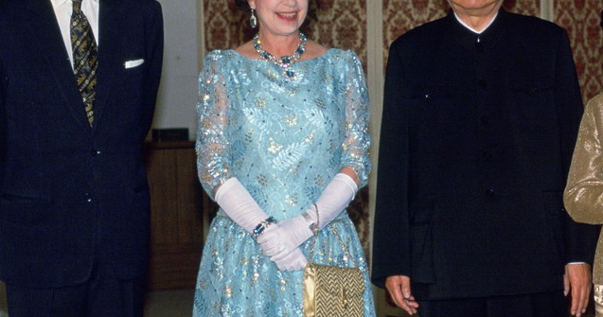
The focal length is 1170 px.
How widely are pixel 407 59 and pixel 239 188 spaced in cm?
54

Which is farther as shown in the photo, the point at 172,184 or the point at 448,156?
the point at 172,184

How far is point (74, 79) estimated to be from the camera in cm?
298

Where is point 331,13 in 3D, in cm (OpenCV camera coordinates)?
(17, -79, 641)

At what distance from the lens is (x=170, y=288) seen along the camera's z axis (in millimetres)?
7788

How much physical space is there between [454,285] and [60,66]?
44.3 inches

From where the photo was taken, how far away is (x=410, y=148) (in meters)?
2.94

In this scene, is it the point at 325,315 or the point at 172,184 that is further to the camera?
the point at 172,184

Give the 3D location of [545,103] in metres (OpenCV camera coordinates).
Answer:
(0.61, -0.14, 2.89)

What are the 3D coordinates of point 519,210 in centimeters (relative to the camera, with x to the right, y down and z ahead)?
(53, 13, 286)

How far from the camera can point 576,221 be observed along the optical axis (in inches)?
112

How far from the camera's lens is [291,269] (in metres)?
2.90

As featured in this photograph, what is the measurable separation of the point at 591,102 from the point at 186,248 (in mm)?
5208

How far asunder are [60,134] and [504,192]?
3.66 ft

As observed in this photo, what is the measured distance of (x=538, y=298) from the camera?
2.88 meters

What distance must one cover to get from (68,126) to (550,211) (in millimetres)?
1219

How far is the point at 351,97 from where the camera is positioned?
117 inches

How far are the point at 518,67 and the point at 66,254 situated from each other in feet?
4.00

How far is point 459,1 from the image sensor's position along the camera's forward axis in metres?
2.90

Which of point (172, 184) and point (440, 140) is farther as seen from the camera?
point (172, 184)

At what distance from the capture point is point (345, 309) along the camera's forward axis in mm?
2857
